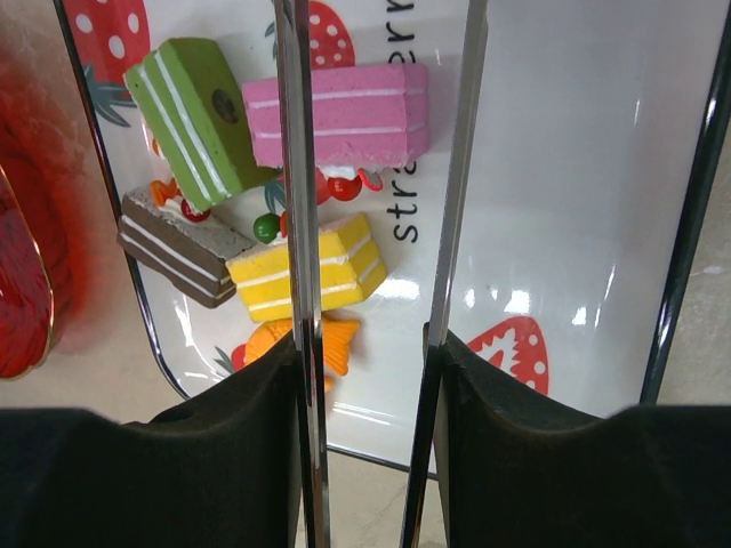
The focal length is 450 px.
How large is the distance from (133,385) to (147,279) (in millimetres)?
121

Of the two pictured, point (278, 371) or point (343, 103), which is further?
point (343, 103)

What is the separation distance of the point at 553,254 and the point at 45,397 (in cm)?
44.4

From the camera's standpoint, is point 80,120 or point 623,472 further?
point 80,120

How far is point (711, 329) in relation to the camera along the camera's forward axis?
167mm

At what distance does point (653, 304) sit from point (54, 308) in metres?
0.31

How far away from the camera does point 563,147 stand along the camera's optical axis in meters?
0.16

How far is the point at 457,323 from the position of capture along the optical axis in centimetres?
20.4

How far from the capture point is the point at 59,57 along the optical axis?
0.23 m

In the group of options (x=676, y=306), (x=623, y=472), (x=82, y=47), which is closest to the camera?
(x=623, y=472)

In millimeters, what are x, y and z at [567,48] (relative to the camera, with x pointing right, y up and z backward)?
(64, 76, -146)

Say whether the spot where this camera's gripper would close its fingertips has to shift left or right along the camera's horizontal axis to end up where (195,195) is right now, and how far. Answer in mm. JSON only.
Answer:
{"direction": "left", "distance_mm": 77}

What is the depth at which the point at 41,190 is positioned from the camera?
0.821 ft

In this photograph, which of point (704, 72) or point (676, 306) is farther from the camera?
point (676, 306)

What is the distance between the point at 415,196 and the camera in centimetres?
18.8

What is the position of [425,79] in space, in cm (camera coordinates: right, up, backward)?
(1.9, 7.2, -16.1)

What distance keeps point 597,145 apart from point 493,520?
13.3 centimetres

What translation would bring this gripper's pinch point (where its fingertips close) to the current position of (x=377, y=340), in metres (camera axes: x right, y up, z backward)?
(0.003, -0.015, -0.075)

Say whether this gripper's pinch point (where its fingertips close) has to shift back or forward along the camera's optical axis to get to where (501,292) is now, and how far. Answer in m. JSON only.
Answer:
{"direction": "forward", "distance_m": 0.040}

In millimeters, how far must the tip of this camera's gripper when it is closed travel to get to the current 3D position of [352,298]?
40

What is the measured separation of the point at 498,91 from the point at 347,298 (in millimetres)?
98

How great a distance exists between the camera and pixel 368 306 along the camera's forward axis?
0.22 meters

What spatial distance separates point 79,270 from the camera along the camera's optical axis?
30.3 centimetres

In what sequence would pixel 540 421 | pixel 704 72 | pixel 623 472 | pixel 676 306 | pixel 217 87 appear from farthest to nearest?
pixel 217 87
pixel 676 306
pixel 704 72
pixel 540 421
pixel 623 472

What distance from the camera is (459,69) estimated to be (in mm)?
162

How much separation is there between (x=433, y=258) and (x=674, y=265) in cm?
8.9

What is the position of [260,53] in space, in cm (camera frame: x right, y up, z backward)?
(-4.7, 9.5, -18.7)
